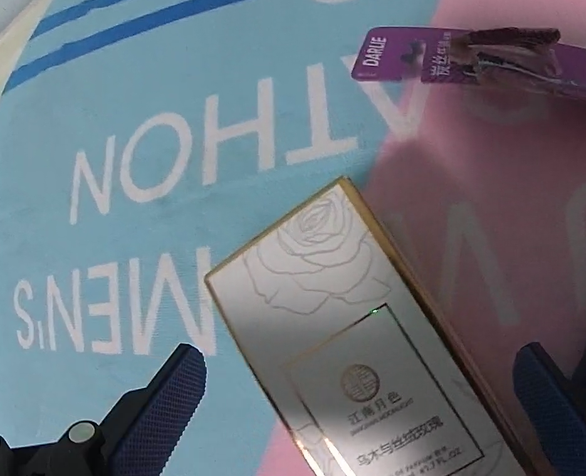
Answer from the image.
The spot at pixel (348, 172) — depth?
about 14.6cm
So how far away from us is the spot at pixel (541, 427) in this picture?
about 7.6cm
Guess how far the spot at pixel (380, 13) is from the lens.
about 15.3cm
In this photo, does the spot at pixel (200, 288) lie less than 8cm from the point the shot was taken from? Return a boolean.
false
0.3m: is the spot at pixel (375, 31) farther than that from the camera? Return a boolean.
false
